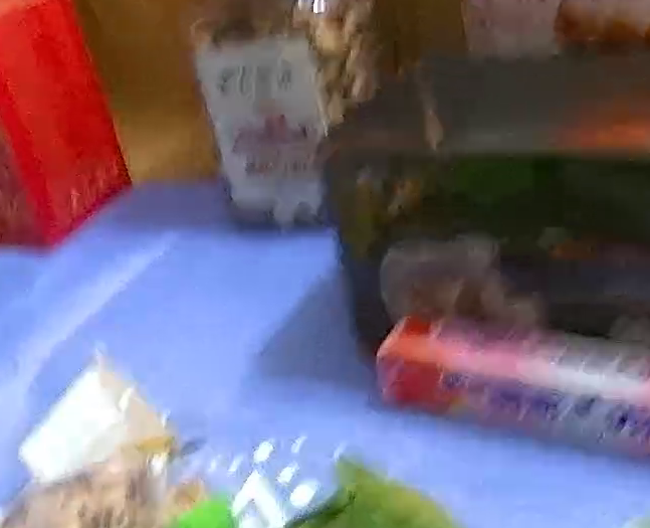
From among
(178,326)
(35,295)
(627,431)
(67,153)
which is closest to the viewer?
(627,431)

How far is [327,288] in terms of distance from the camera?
0.344m

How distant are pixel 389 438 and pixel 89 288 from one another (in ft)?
0.666

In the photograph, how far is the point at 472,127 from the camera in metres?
0.251

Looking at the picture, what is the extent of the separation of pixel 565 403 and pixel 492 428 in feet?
0.092

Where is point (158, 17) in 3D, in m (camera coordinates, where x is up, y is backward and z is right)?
(0.168, -0.476, -0.103)

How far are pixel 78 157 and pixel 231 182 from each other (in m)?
0.129

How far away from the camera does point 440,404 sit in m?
0.247

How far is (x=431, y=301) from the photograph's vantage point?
0.258m

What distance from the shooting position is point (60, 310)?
0.362 meters

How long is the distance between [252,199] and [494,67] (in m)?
0.153

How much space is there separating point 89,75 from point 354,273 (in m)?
0.293

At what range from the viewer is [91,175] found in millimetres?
481

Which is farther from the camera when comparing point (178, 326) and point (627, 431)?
point (178, 326)

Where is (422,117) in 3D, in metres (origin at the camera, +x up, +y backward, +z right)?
(0.054, -0.274, 0.038)

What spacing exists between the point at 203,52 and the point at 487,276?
20.6cm

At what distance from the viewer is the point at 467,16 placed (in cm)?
36.7

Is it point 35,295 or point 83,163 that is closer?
point 35,295

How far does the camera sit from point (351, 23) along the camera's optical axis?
0.372 metres

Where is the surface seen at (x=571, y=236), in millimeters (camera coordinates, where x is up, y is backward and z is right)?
(10, -223, 77)

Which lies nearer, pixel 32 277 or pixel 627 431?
pixel 627 431

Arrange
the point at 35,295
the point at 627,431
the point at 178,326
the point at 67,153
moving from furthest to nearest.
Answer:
the point at 67,153, the point at 35,295, the point at 178,326, the point at 627,431

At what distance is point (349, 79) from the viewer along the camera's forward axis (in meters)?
0.371
